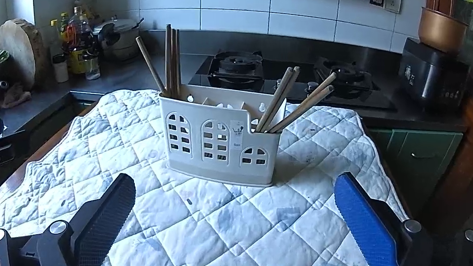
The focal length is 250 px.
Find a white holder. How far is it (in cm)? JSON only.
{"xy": [212, 143], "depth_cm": 37.9}
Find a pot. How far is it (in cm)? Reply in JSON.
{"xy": [438, 31], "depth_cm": 65.4}
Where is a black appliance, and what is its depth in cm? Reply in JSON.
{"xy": [433, 76], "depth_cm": 68.1}
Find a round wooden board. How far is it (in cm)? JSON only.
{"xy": [33, 73], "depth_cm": 69.4}
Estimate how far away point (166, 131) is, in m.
0.398
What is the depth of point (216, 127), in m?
0.363
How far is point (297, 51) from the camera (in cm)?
113.7
